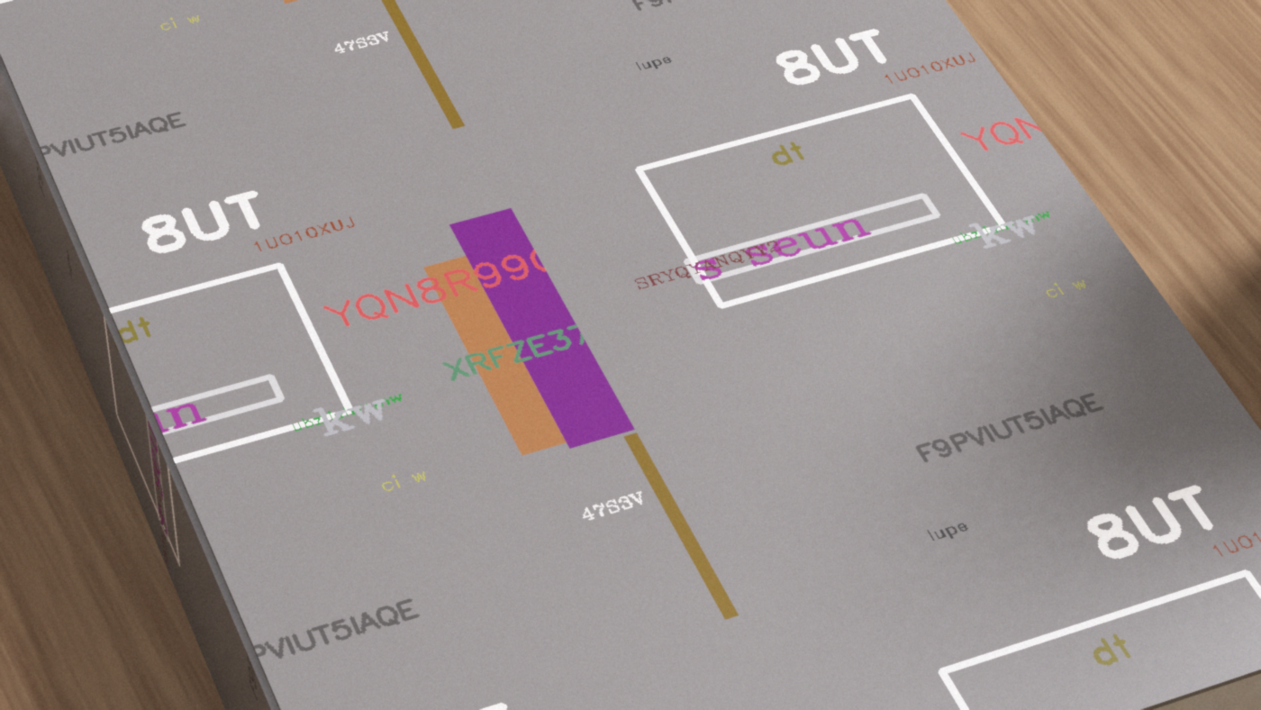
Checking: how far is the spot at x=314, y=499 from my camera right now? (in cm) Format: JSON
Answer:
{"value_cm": 46.3}
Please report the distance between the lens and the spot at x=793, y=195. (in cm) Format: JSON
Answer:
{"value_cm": 50.8}
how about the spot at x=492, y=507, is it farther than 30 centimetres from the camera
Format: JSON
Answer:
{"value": true}
